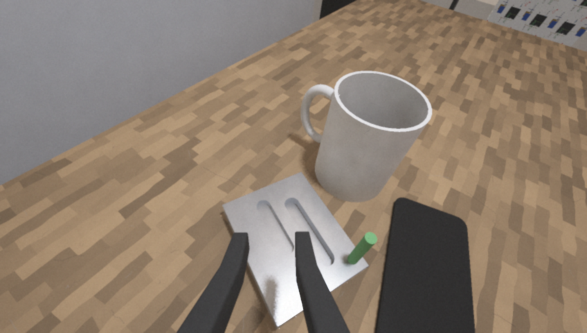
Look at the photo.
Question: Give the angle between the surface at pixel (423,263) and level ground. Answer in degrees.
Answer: ~0°.

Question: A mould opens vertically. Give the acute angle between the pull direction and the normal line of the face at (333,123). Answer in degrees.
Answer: ~90°.

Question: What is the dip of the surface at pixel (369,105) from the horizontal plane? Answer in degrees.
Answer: ~90°.

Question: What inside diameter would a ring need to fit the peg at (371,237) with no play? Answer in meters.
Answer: ~0.01 m.

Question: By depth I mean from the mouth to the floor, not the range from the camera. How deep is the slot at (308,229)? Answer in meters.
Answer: ~0.01 m.

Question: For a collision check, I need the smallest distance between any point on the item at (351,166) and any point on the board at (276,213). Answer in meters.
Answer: ~0.02 m.

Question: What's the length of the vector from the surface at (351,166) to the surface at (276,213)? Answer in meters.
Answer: ~0.08 m.

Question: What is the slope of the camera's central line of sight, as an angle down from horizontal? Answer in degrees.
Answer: ~51°.

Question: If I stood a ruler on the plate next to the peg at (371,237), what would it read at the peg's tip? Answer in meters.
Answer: ~0.05 m.

